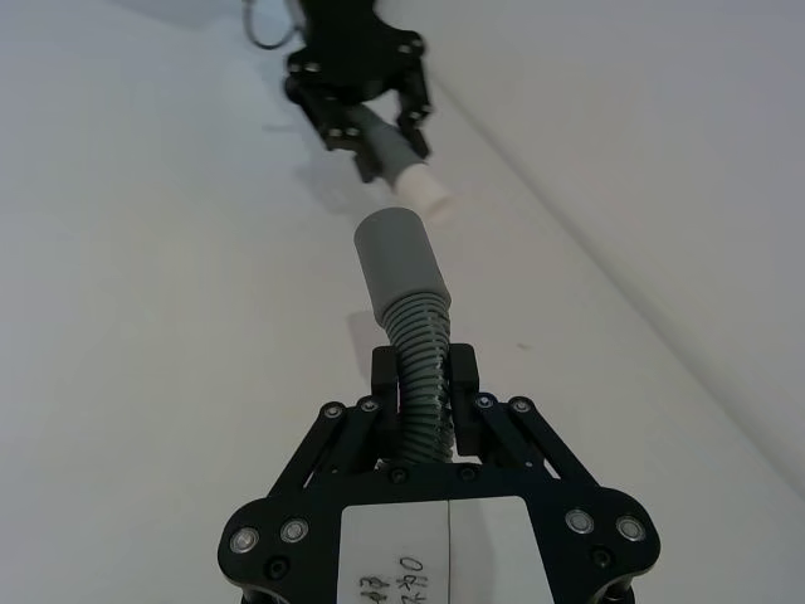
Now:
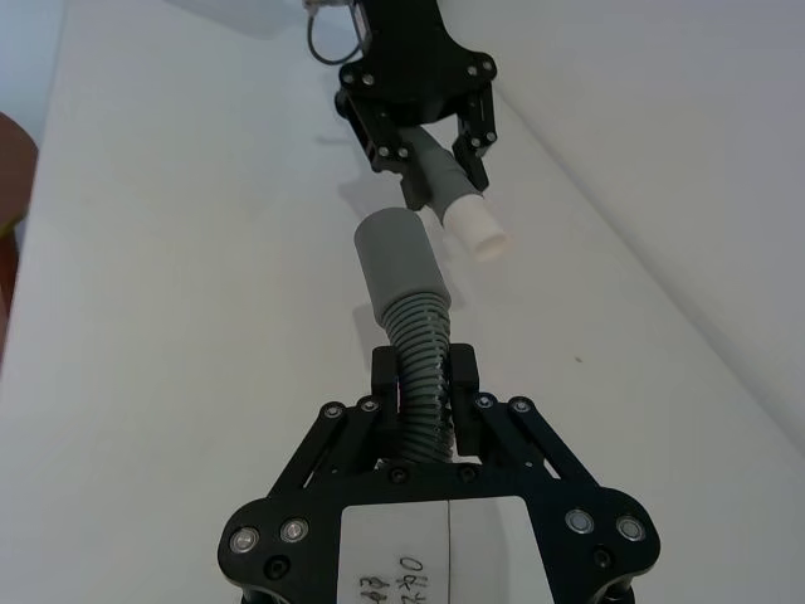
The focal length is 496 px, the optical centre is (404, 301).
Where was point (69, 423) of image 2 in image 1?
out of view
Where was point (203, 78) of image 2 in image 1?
[138, 74]
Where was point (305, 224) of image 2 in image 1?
[244, 218]
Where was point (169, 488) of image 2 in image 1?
[97, 484]
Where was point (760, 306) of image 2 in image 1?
[693, 286]
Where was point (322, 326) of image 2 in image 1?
[261, 317]
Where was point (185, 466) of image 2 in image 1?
[115, 461]
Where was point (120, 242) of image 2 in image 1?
[47, 239]
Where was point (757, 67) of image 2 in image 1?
[681, 58]
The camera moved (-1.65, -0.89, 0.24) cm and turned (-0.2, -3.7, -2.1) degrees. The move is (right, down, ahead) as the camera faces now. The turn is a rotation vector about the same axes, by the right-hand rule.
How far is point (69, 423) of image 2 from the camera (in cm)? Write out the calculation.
Same point in image 1: out of view, so can't triangulate
Depth ≈ 21.6 cm
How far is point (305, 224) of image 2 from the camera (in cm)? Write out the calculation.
Same point in image 1: (244, 218)
Lens distortion: small
Corrected for the turn = (244, 218) rotated by (0.2, 3.7, 2.1) degrees = (282, 213)
Disparity in x = 282 - 305 = -23 px
Pixels from centre = 282 - 404 = -122 px
Depth = (focal length × move right - pixels from centre × move ahead) / disparity = (496 × (-1.65) - (-122) × 0.24) / (-23) = (-818.4 - (-29.28)) / (-23) = -789.12 / (-23) = 34.3 cm
